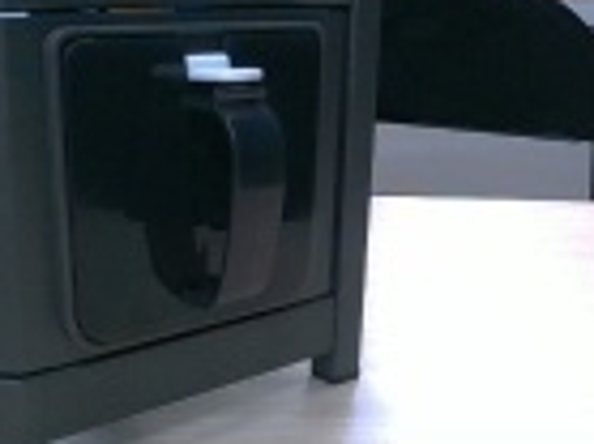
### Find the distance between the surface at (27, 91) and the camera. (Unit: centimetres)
It's about 20.5 centimetres away.

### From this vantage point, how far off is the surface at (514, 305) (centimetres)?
It's about 39.4 centimetres away.

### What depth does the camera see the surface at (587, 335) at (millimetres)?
The camera is 362 millimetres from the surface at (587, 335).

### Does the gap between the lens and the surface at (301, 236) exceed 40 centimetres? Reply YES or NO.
NO

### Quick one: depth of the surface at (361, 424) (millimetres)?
I'd say 275 millimetres.

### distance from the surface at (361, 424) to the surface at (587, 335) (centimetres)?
It's about 12.8 centimetres.

